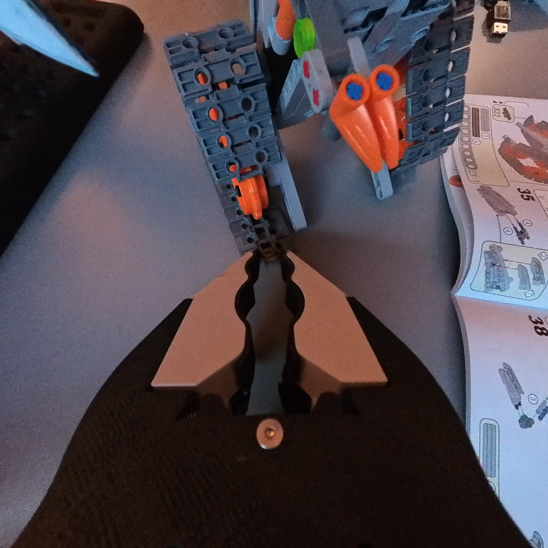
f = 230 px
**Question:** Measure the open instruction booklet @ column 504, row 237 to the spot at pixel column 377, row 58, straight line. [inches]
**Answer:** 4.9 in

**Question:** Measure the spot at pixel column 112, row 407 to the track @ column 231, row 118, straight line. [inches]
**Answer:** 4.9 in

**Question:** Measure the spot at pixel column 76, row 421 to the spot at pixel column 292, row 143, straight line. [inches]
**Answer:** 9.3 in

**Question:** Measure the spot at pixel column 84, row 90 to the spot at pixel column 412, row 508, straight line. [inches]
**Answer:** 12.2 in

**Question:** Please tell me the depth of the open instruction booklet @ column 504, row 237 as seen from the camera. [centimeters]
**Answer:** 13.7 cm

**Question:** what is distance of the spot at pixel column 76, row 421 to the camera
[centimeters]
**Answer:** 13.0 cm

